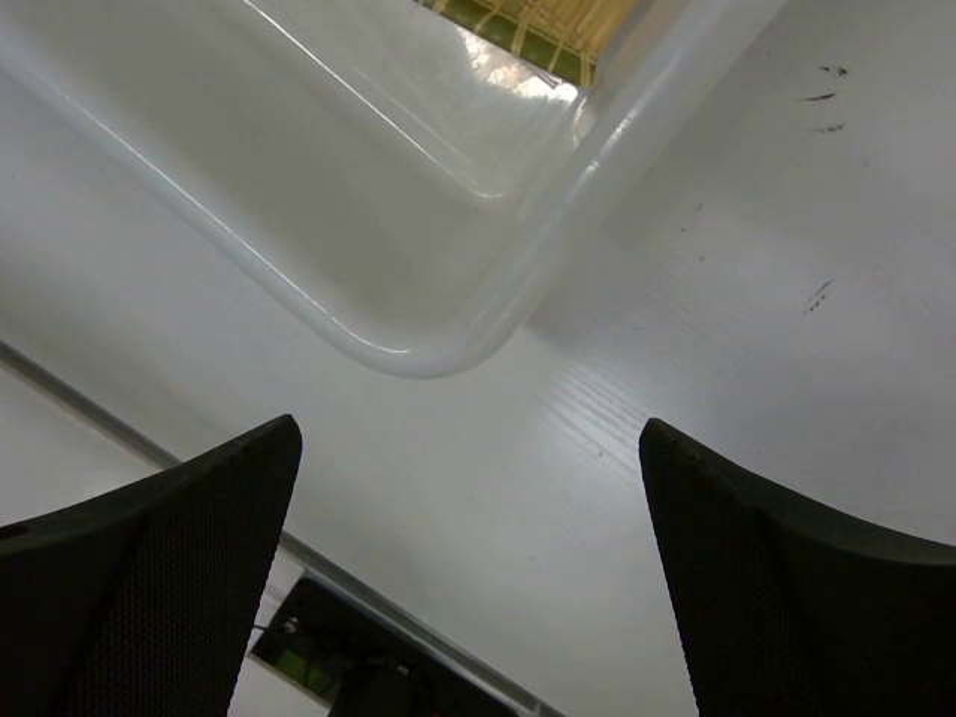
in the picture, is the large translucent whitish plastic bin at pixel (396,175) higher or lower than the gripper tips higher
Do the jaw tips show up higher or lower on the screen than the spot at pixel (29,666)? higher
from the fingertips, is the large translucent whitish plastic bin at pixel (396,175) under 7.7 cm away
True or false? false
